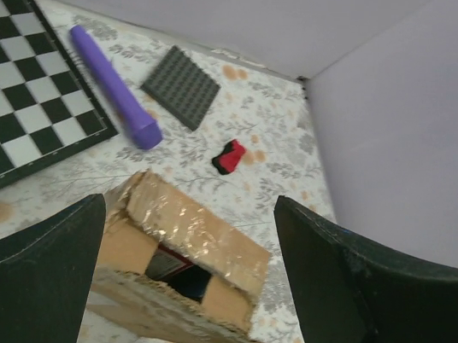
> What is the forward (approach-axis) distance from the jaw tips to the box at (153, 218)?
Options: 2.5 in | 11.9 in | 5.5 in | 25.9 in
2.5 in
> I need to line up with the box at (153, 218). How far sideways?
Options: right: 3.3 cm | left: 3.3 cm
left: 3.3 cm
